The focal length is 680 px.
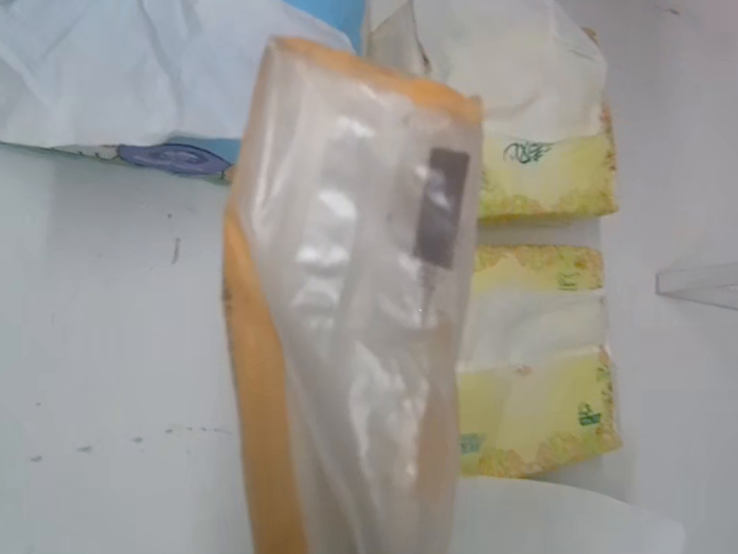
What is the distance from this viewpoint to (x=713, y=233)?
18.32 inches

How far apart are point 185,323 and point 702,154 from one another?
372 mm

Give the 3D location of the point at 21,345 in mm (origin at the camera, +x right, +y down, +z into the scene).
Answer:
(-125, 23, 253)

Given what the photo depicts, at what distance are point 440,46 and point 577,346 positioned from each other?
146 millimetres

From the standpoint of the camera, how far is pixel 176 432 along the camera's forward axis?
0.907 ft

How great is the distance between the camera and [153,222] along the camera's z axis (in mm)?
280

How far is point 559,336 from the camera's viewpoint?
32.0cm

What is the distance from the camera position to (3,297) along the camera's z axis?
0.825 ft

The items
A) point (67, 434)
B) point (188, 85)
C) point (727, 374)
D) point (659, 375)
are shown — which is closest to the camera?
point (188, 85)

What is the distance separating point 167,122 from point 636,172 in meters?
0.316

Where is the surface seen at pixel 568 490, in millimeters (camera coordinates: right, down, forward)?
(88, 86, 301)

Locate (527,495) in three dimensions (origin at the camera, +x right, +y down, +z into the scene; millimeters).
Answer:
(68, 85, 292)

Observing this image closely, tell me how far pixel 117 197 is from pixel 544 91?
200 millimetres

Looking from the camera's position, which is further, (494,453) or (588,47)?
(588,47)

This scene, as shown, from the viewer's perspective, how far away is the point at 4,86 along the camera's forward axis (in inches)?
8.07

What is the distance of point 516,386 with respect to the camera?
0.995 feet

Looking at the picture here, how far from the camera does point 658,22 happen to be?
459 millimetres

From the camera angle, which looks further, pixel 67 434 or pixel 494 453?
pixel 494 453

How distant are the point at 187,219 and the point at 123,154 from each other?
0.044 meters

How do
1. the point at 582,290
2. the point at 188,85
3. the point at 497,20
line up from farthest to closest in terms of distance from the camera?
1. the point at 582,290
2. the point at 497,20
3. the point at 188,85

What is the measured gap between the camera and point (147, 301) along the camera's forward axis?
0.276m

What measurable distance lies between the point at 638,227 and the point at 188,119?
30.5 cm

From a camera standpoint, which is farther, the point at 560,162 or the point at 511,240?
the point at 511,240
